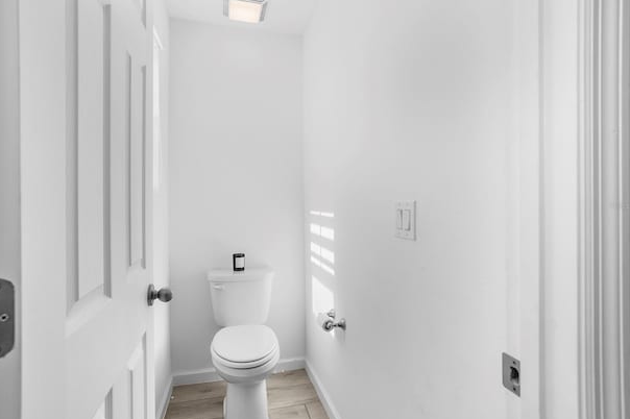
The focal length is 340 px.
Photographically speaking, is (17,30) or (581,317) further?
(581,317)

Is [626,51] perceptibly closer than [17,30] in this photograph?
No

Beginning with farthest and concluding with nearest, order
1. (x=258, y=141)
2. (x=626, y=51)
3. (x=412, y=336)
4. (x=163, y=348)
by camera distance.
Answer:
(x=258, y=141) → (x=163, y=348) → (x=412, y=336) → (x=626, y=51)

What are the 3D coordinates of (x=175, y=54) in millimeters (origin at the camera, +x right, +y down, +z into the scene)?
(-882, -982, 2149)

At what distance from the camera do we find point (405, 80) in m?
1.03

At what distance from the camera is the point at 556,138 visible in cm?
49

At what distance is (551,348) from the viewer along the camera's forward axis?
0.51 m

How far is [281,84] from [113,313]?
196 cm

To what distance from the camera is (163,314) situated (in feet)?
6.39

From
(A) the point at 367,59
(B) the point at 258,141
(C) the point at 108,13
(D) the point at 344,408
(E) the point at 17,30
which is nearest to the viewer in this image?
(E) the point at 17,30

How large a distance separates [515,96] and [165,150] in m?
1.94

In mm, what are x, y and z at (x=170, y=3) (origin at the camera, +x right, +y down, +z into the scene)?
(-842, -1202, 1974)

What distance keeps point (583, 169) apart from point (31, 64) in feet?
2.35

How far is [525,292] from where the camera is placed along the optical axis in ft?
1.78

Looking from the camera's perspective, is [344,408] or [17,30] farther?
[344,408]

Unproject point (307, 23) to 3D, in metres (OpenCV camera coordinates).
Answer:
(-0.05, -1.21, 2.20)

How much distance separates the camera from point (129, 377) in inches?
32.4

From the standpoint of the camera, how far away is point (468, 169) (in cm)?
77

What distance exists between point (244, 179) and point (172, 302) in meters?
0.91

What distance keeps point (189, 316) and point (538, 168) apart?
217cm

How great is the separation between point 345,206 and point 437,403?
0.87 m

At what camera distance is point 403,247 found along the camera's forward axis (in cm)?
106

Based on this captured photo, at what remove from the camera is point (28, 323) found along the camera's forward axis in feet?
1.32
